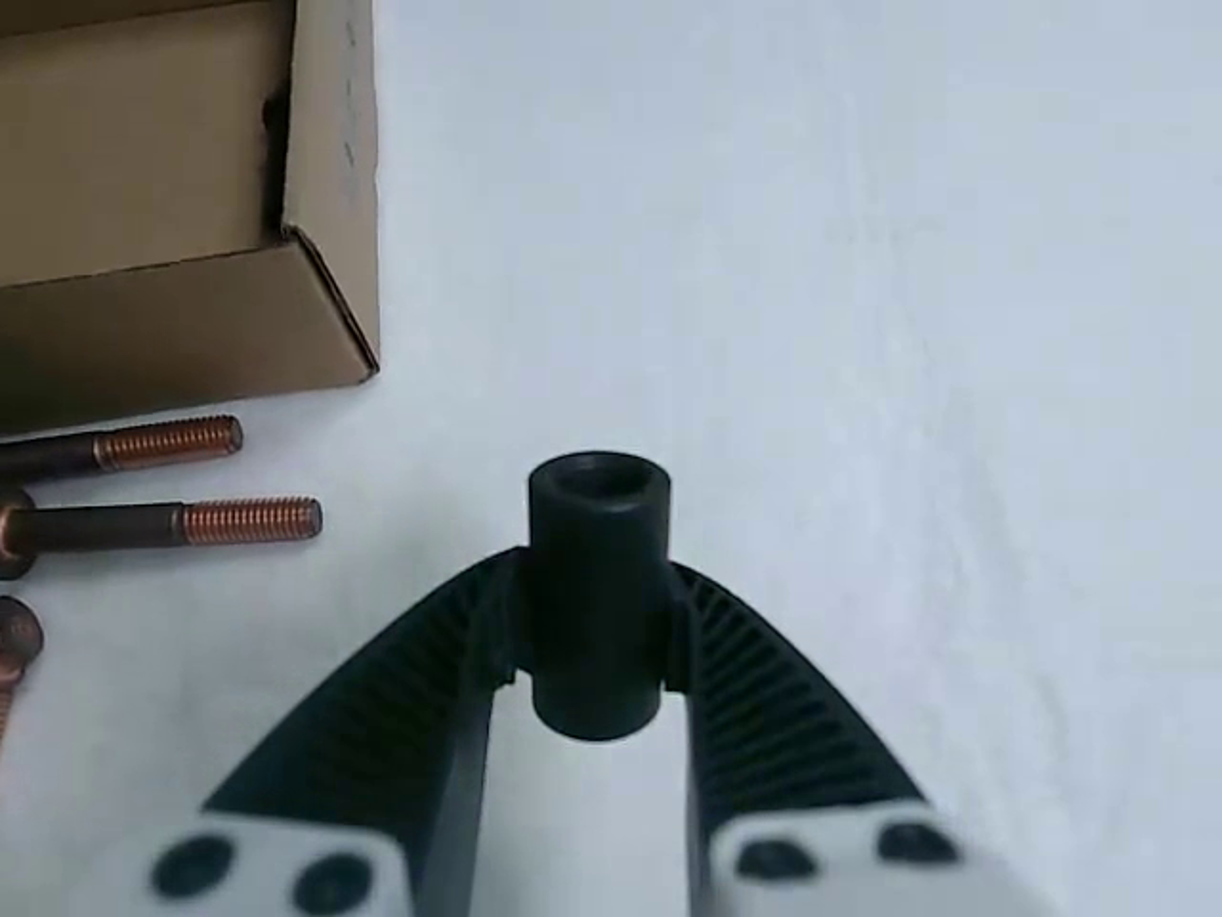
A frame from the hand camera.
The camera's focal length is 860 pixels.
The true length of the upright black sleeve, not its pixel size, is 0.041 metres.
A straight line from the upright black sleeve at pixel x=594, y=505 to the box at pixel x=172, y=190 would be 0.183 metres long.
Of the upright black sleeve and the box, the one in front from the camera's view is the upright black sleeve.
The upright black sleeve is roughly 0.022 metres across.
